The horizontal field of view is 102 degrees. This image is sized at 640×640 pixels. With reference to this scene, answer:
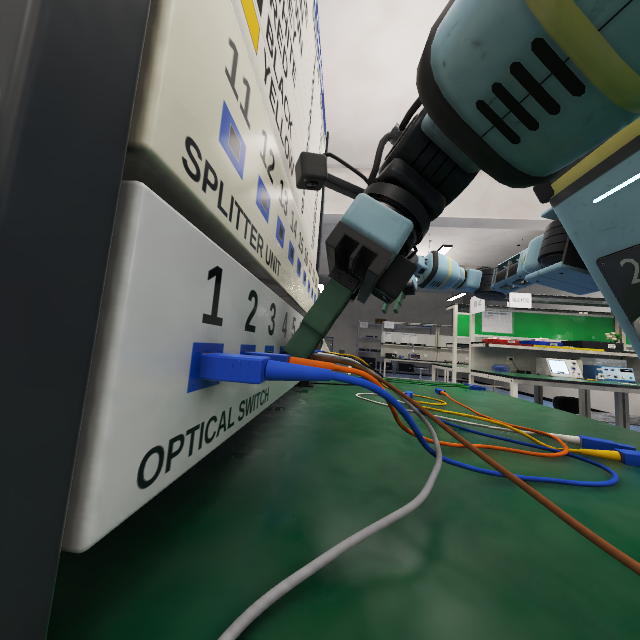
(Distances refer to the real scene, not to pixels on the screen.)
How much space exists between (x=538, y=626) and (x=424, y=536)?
40mm

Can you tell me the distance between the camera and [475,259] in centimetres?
708.2

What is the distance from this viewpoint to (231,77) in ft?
0.352

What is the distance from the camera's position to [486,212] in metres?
3.636

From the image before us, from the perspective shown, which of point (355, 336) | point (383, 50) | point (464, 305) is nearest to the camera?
point (383, 50)

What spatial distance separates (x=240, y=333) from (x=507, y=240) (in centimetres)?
733.2

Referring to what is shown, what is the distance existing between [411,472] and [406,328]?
454.15 inches

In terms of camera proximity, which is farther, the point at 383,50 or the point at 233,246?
the point at 383,50

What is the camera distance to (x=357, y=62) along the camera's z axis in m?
2.446

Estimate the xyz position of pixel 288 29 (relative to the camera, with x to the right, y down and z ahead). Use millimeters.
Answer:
(-26, -238, 212)

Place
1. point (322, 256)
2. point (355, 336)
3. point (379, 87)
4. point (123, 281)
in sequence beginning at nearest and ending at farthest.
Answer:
point (123, 281)
point (379, 87)
point (322, 256)
point (355, 336)

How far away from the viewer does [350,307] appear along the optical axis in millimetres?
11405

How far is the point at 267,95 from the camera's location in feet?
0.568

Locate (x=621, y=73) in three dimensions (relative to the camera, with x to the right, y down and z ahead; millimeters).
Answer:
(121, -99, 104)

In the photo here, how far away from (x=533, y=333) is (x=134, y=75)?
3.934 metres

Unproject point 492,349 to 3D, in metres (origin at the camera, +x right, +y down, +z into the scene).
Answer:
(2.034, 0.348, 3.052)

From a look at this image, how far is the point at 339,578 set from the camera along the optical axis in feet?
0.287

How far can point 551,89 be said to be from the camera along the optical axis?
0.118m

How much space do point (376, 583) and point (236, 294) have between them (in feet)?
0.406

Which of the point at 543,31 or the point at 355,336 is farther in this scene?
the point at 355,336

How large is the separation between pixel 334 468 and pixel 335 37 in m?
3.314

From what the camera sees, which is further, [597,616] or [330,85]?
[330,85]

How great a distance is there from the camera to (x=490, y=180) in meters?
3.682
